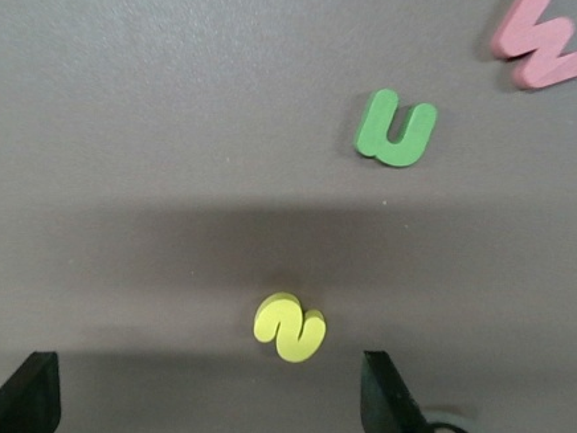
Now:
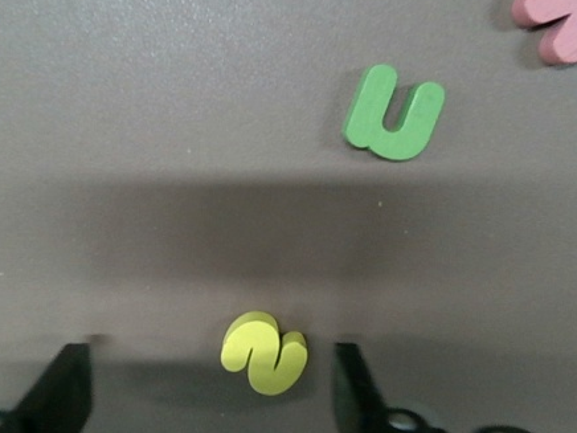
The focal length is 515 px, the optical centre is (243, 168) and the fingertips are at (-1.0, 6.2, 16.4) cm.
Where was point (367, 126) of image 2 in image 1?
[374, 139]
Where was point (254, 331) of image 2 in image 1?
[281, 308]
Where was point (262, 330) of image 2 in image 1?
[288, 307]
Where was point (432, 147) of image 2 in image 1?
[427, 156]
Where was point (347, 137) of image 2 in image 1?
[358, 147]
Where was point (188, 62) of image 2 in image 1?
[227, 87]
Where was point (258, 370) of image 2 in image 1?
[285, 340]
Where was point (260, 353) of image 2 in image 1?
[286, 326]
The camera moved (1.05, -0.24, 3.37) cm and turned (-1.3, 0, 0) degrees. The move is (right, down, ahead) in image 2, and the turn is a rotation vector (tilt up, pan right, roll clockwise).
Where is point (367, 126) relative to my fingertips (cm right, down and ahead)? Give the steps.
Same point in image 1: (374, 139)
Lens distortion: small
Corrected for the turn = (374, 139) rotated by (1.3, 0, 0) degrees = (374, 127)
Parallax in x = 374 − 367 = 7 px, too small to triangulate
Depth ≈ 14.5 cm
Right of the camera = (x − centre x) × depth / focal length = (367 − 243) × 14.5 / 515 = 3.5 cm
Down from the camera = (y − centre y) × depth / focal length = (126 − 168) × 14.5 / 515 = -1.2 cm
From the fingertips = (right, down, depth) − fingertips = (3.5, -1.2, 14.5) − (-1.0, 6.2, 16.4) = (4.5, -7.4, -1.9) cm
Would the fingertips close on that exact spot? no
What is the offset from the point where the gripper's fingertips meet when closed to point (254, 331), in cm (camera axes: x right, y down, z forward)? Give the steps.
Same point in image 1: (281, 308)
Lens distortion: small
Corrected for the turn = (281, 308) rotated by (1.3, 0, 0) degrees = (281, 296)
Parallax in y = 296 − 331 = -35 px
Pixels from centre = 296 − 168 = 128 px
Depth = (focal length × move down − pixels from centre × move ahead) / parallax = (515 × (-0.24) − 128 × 3.37) / (-35) = (-123.6 − 431.36) / (-35) = -554.96 / (-35) = 15.9 cm
Right of the camera = (x − centre x) × depth / focal length = (254 − 243) × 15.9 / 515 = 0.3 cm
Down from the camera = (y − centre y) × depth / focal length = (331 − 168) × 15.9 / 515 = 5.0 cm
From the fingertips = (right, down, depth) − fingertips = (0.3, 5.0, 15.9) − (-1.0, 6.2, 16.4) = (1.3, -1.2, -0.5) cm
Would the fingertips close on that exact spot? maybe
